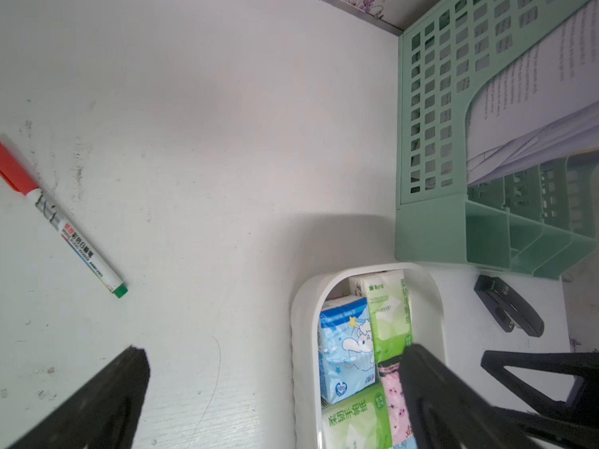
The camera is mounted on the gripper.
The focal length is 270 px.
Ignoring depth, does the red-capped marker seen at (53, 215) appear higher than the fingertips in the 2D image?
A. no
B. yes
B
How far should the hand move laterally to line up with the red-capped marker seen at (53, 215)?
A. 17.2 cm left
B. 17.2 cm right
A
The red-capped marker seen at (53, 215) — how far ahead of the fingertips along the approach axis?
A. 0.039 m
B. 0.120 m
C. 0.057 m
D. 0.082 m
B
